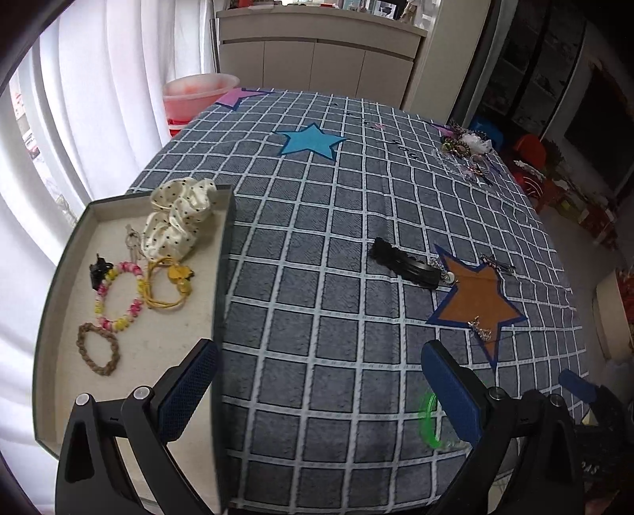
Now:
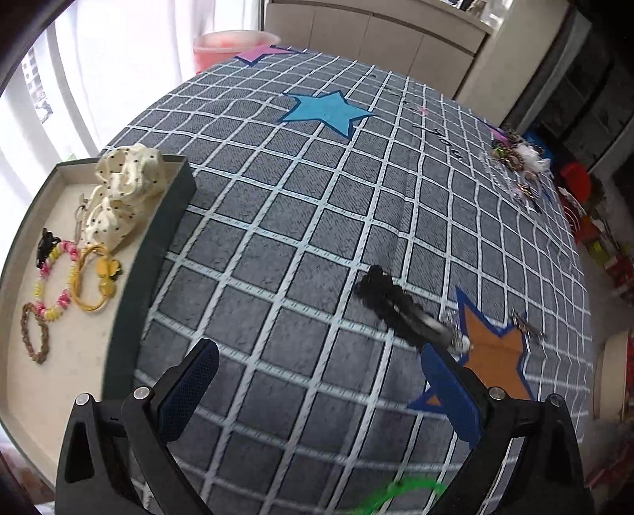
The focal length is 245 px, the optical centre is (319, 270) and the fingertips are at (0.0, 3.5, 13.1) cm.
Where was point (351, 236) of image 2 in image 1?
[356, 224]
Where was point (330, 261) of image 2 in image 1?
[348, 240]
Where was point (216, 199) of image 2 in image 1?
[255, 214]
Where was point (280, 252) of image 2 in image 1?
[314, 240]
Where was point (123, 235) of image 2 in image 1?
[190, 246]
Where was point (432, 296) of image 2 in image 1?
[419, 252]
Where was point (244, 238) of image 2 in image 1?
[287, 236]
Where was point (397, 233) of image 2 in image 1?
[385, 217]
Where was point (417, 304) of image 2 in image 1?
[411, 257]
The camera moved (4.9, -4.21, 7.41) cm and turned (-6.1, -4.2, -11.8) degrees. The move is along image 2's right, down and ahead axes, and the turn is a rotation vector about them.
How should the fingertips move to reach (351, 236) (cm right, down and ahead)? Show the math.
Same point in image 1: (356, 224)
Lens distortion: small
With the camera's turn undone = (356, 224) rotated by (6.1, 4.2, 11.8) degrees = (387, 206)
Shift in x = 387 - 351 = 36 px
Pixels from centre = 387 - 319 = 68 px
Depth = (focal length * move right - pixels from centre * move ahead) / shift = (245 * 4.9 - 68 * 7.41) / 36 = (1200.5 - 503.88) / 36 = 696.62 / 36 = 19.4 cm
Right of the camera = (x - centre x) * depth / focal length = (351 - 319) * 19.4 / 245 = 2.5 cm
Down from the camera = (y - centre y) * depth / focal length = (236 - 270) * 19.4 / 245 = -2.7 cm
From the fingertips = (right, down, depth) - fingertips = (2.5, -2.7, 19.4) - (0.0, 3.5, 13.1) = (2.5, -6.2, 6.3) cm
Between the fingers? no
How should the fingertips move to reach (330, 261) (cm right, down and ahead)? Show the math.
Same point in image 1: (348, 240)
Lens distortion: small
With the camera's turn undone = (348, 240) rotated by (6.1, 4.2, 11.8) degrees = (375, 221)
Shift in x = 375 - 330 = 45 px
Pixels from centre = 375 - 319 = 56 px
Depth = (focal length * move right - pixels from centre * move ahead) / shift = (245 * 4.9 - 56 * 7.41) / 45 = (1200.5 - 414.96) / 45 = 785.54 / 45 = 17.5 cm
Right of the camera = (x - centre x) * depth / focal length = (330 - 319) * 17.5 / 245 = 0.8 cm
Down from the camera = (y - centre y) * depth / focal length = (261 - 270) * 17.5 / 245 = -0.6 cm
From the fingertips = (right, down, depth) - fingertips = (0.8, -0.6, 17.5) - (0.0, 3.5, 13.1) = (0.8, -4.1, 4.4) cm
Between the fingers? no
